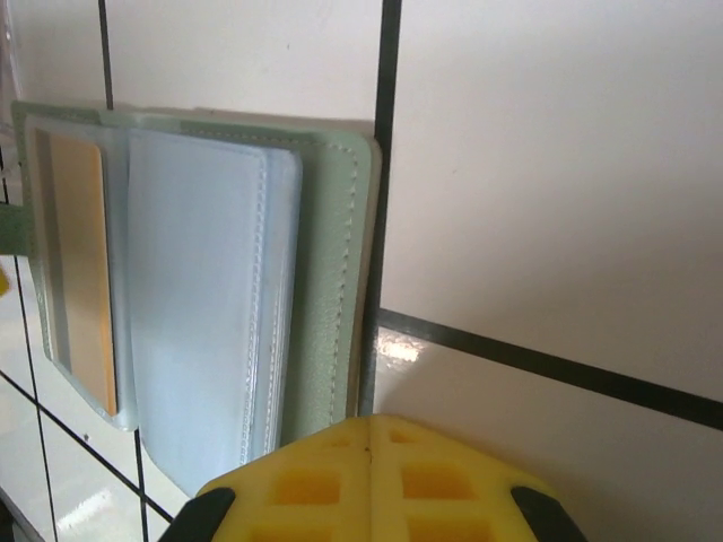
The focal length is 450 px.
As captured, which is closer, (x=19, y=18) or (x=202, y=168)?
(x=202, y=168)

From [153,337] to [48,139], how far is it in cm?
7.6

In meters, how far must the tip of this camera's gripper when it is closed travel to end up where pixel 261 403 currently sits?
0.026

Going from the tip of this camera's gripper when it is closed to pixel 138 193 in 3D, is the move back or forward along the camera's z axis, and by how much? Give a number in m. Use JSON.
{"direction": "forward", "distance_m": 0.023}

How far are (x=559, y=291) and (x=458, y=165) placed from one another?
26 mm

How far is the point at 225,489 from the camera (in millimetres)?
64

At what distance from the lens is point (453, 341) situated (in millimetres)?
80

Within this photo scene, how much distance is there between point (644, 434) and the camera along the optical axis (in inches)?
2.54

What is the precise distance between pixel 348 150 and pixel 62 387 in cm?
19.3

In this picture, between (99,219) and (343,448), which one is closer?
(343,448)

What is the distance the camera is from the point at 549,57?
2.48 inches

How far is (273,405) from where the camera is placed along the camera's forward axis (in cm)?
9.8

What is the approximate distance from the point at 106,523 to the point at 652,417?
8.88 inches

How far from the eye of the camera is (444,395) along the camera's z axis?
83mm

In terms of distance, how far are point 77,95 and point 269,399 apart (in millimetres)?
122

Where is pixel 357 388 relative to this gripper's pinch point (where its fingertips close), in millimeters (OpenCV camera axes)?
(-3, -10, 2)

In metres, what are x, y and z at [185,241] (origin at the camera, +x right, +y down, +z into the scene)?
(-0.042, -0.008, 0.106)

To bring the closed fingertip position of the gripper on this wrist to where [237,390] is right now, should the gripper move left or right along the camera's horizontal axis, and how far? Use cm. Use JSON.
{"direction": "left", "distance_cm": 3.0}

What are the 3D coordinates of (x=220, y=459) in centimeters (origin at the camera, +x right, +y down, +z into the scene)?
(-3.6, 4.7, 11.4)

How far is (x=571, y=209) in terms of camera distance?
2.55 inches

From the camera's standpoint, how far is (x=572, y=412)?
0.230 ft

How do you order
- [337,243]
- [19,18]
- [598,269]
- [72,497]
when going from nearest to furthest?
[598,269]
[337,243]
[19,18]
[72,497]

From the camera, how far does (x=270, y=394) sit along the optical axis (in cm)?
9.7

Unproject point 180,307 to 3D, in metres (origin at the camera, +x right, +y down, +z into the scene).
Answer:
(-0.046, 0.008, 0.113)

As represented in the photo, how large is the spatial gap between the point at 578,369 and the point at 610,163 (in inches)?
1.22

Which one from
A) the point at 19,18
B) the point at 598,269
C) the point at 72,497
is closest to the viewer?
the point at 598,269

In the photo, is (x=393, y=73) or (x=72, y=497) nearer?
(x=393, y=73)
